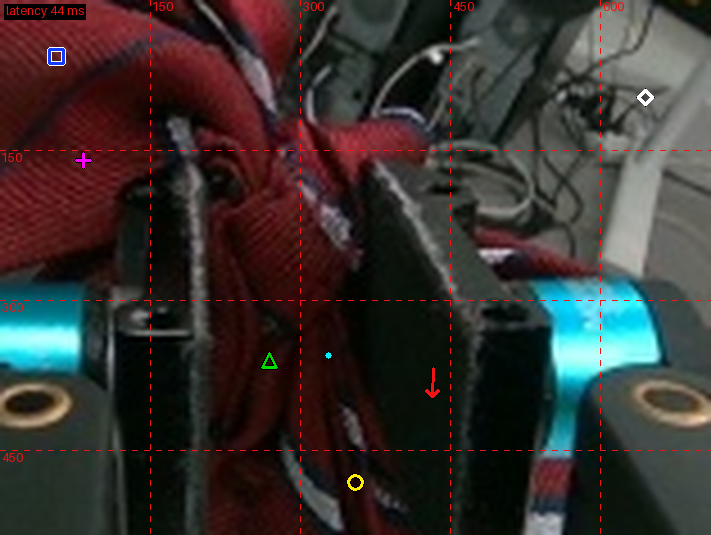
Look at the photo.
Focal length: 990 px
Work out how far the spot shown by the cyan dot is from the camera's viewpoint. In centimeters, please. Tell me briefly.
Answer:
Roughly 11.5 cm from the viewpoint.
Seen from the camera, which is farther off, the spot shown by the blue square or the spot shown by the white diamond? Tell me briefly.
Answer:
The spot shown by the white diamond is farther.
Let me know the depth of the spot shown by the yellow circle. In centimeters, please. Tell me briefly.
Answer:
Around 10.9 cm.
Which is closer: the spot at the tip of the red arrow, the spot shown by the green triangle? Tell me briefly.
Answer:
Closer: the spot at the tip of the red arrow
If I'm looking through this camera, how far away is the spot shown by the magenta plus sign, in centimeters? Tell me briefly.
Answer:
Its depth is about 10.4 cm.
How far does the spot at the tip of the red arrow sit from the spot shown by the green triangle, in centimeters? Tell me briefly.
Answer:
I get 2.8 cm.
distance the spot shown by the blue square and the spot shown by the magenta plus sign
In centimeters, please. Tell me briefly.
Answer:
approx 1.3 cm
